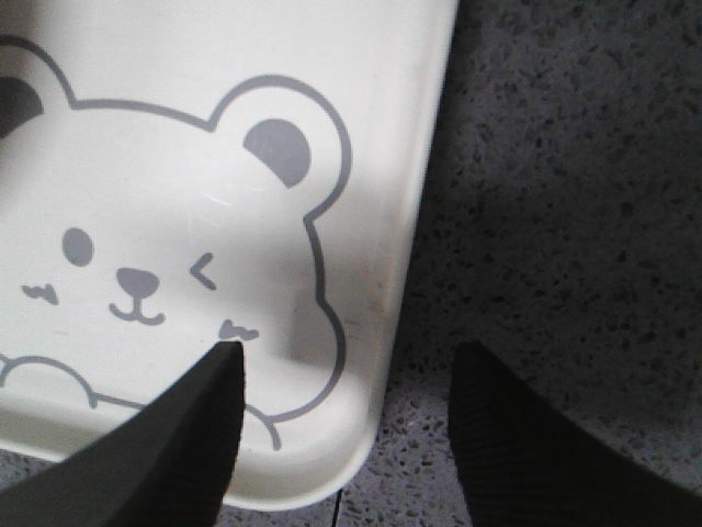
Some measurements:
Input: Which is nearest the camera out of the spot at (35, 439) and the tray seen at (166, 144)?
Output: tray seen at (166, 144)
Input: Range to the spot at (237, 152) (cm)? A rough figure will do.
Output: 13
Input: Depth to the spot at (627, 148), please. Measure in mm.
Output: 118
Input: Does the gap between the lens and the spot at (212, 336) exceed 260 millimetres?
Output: no
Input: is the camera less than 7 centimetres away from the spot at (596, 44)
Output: no
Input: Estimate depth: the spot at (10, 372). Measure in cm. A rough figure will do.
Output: 16
